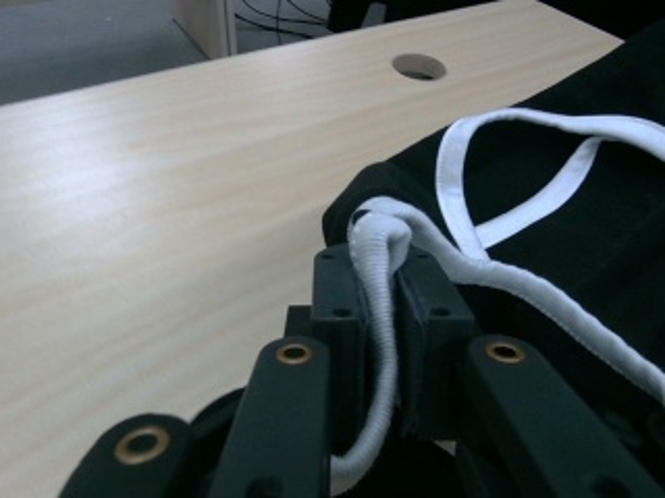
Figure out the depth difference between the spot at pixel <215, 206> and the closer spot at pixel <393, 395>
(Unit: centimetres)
17.5
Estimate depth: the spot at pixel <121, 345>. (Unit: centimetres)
20.4
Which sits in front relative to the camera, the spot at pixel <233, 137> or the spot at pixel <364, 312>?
spot at pixel <364, 312>
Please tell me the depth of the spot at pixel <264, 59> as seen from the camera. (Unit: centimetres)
38.1
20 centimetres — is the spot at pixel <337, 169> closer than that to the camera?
No
